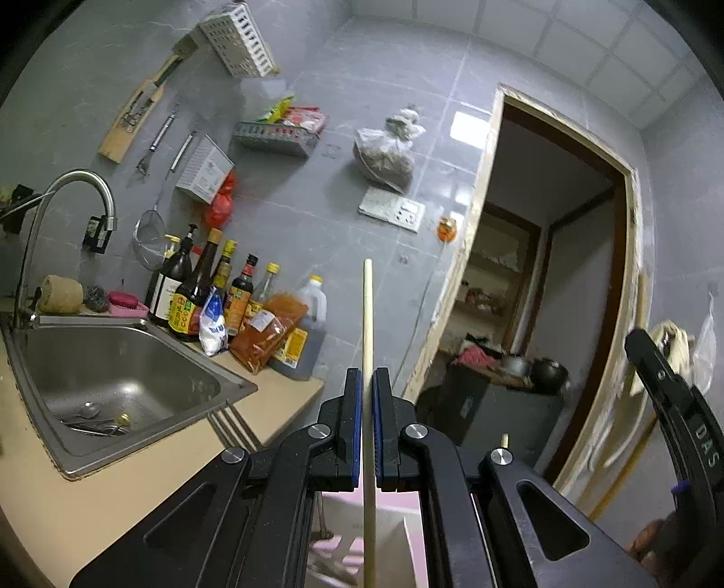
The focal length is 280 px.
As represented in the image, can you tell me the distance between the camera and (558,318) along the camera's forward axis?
1.390 metres

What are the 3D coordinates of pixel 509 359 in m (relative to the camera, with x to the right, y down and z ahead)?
(0.799, 0.296, 1.352)

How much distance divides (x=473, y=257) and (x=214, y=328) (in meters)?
1.909

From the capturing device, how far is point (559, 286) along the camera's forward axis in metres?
1.474

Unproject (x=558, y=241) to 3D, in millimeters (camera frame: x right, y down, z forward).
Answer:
(1412, -467, 1618)

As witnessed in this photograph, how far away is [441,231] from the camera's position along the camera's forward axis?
714mm

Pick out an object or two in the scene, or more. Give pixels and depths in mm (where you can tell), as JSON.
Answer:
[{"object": "pink holder", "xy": [398, 533], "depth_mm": 118}, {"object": "beige counter", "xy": [271, 398], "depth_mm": 483}, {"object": "pale wooden chopstick", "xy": [368, 316]}, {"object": "steel sink", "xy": [135, 357], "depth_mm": 453}]

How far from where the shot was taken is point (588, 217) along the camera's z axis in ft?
4.096

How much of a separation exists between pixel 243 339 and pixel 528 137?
179.1 cm

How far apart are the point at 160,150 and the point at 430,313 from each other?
819 mm

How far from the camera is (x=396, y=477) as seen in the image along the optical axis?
67 millimetres

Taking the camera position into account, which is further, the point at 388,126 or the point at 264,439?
the point at 388,126

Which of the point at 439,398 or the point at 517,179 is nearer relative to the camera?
the point at 439,398

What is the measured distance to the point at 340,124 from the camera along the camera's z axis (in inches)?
30.09

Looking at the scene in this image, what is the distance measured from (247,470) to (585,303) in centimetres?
162.5

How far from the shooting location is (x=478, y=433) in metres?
1.023

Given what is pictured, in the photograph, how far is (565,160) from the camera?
120.4 cm

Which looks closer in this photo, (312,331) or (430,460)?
(430,460)
